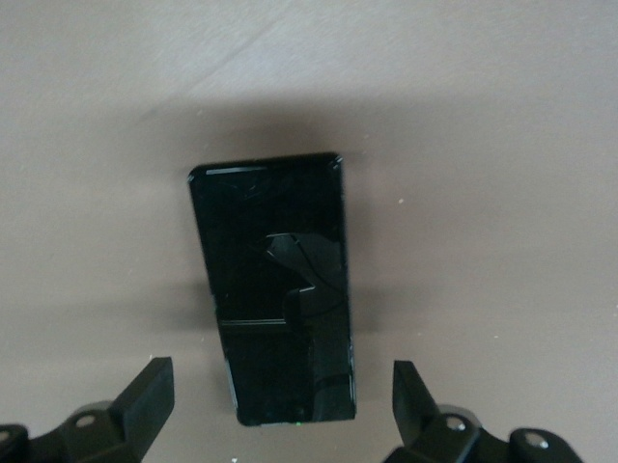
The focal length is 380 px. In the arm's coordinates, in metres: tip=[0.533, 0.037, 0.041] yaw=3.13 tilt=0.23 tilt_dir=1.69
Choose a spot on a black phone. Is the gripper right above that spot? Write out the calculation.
Black phone: pixel (271, 219)
Going straight down, the gripper lands at: (288, 321)
Offset right in the picture ≈ -0.006 m
Offset up in the picture ≈ 0.057 m
Picture right, in the arm's axes = (cos(yaw), sin(yaw)) = (cos(3.13), sin(3.13)) = (-1.000, 0.012)
Picture up, in the arm's axes = (-sin(yaw), cos(yaw)) = (-0.012, -1.000)
Move = offset right * picture right + offset up * picture up = -0.006 * (-1.000, 0.012) + 0.057 * (-0.012, -1.000) = (0.005, -0.057) m
Goal = tip + move = (0.533, 0.037) + (0.005, -0.057) = (0.538, -0.020) m
Distance to move = sqrt(0.005^2 + (-0.057)^2) = 0.057 m
Lined up (within 0.02 m)? 0.057 >= 0.02, so no
